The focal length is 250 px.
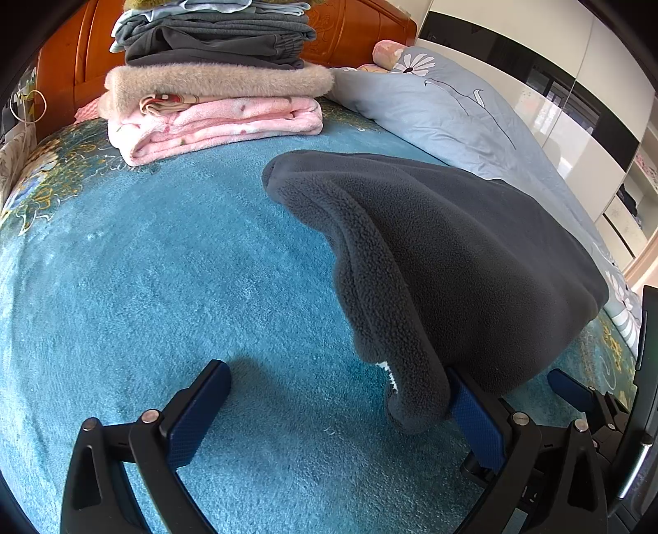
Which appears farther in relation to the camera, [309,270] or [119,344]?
[309,270]

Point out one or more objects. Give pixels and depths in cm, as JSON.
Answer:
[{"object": "teal bed cover", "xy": [172, 263], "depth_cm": 11.9}]

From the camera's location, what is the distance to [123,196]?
140mm

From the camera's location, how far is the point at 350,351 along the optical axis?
11.4cm

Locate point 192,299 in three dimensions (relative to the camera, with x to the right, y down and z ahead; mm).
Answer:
(-69, 6, 111)

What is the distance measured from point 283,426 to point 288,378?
0.021m

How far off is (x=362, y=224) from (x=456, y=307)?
5.0cm

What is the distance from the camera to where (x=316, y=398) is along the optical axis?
98 millimetres

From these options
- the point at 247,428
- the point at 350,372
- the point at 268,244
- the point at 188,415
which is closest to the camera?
the point at 188,415

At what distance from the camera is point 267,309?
0.386ft

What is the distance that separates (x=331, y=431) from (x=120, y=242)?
0.162m

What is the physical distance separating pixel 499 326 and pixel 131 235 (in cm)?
21.1

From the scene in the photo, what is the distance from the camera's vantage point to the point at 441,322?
0.091 m

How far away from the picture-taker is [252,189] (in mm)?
168

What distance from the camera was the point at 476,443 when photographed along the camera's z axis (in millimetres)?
60

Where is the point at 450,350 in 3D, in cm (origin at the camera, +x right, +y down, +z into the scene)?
(4.7, 2.5, 9.1)

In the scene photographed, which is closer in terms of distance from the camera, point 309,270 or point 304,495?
point 304,495

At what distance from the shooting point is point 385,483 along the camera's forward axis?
0.262 feet
